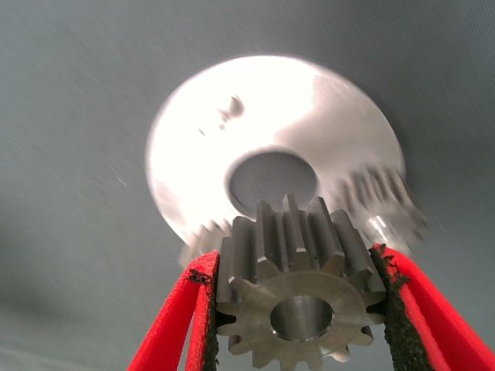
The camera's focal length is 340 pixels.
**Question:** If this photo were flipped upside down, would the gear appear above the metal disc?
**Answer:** yes

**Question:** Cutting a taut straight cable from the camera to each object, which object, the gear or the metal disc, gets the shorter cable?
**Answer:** the gear

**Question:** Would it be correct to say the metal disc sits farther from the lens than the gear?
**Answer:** yes

